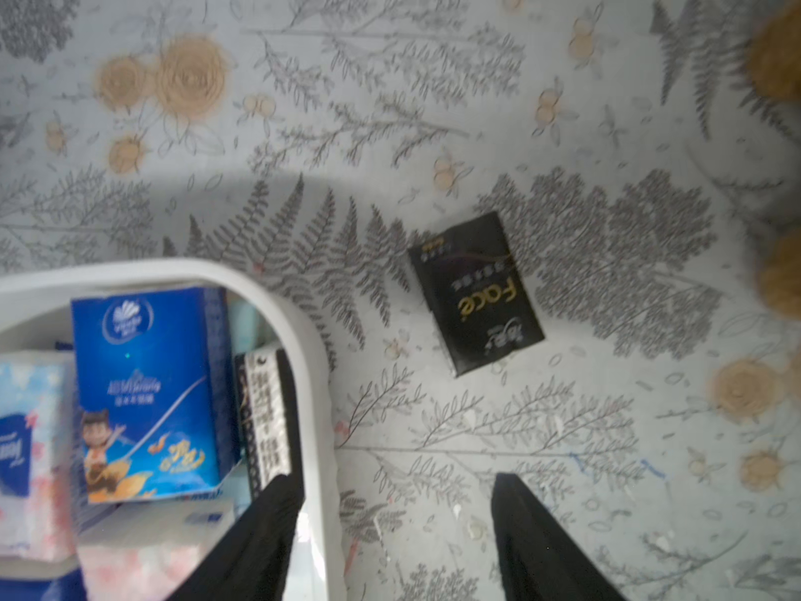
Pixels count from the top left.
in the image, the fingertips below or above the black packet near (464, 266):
Below
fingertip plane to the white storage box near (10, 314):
0.061 meters
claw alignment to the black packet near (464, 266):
Right 0.031 meters, then up 0.032 meters
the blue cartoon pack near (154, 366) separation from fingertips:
0.100 meters
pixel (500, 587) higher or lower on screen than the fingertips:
Lower
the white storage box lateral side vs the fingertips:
Left
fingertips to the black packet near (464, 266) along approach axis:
0.084 meters
